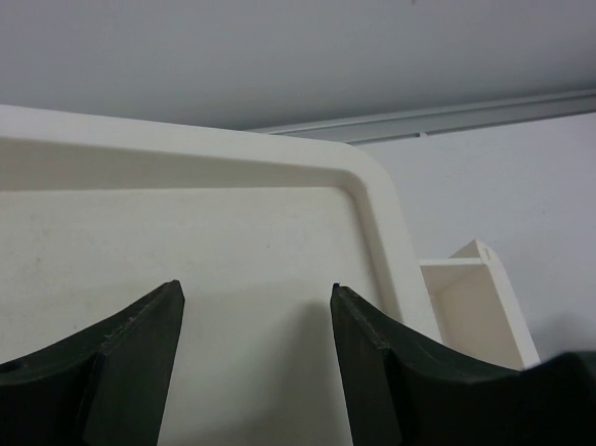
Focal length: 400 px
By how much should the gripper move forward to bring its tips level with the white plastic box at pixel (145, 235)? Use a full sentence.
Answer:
Measured along the approach axis, the fingertips are short of the white plastic box at pixel (145, 235) by 2.9 centimetres.
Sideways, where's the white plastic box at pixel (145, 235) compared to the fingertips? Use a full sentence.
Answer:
Measured left/right from the fingertips, the white plastic box at pixel (145, 235) sits 4.5 centimetres left.
